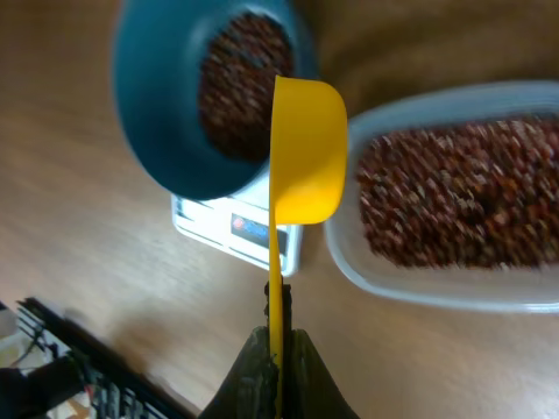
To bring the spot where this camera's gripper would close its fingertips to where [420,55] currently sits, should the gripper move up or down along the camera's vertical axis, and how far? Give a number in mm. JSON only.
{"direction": "up", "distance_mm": 146}

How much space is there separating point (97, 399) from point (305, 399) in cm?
62.5

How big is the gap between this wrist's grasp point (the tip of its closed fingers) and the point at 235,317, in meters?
0.335

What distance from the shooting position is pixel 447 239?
24.6 centimetres

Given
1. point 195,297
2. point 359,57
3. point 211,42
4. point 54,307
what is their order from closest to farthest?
point 359,57 < point 211,42 < point 195,297 < point 54,307

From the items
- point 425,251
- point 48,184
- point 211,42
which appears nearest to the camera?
point 425,251

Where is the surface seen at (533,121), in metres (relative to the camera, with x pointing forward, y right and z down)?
(0.211, 0.145, -0.050)

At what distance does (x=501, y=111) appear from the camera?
21.4 cm

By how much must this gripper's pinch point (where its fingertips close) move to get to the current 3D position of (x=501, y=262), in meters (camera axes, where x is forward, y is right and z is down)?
(0.135, 0.135, -0.002)

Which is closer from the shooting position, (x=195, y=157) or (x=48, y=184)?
(x=195, y=157)

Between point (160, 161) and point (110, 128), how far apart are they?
0.703 ft

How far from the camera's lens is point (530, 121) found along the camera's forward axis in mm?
212

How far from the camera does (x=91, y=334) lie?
59.3cm

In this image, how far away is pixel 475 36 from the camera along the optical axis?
9.85 inches

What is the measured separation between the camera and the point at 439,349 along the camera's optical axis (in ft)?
0.986

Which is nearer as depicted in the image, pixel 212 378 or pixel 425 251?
pixel 425 251

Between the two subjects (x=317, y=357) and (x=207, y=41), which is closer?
(x=317, y=357)

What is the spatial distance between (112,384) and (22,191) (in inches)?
13.78

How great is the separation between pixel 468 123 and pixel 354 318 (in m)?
0.191

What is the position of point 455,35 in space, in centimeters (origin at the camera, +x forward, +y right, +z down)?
(25.6, 12.1, -12.0)

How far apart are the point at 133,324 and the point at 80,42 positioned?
0.376 metres

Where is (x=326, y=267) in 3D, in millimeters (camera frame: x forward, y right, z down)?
(343, 43, 52)

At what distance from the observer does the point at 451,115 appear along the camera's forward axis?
0.745ft

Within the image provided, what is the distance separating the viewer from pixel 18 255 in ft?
2.242

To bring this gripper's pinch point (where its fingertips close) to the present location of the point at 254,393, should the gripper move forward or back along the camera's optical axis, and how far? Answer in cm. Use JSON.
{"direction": "back", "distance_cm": 3.3}

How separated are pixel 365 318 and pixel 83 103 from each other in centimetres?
44.0

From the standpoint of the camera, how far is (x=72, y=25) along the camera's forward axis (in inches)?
18.93
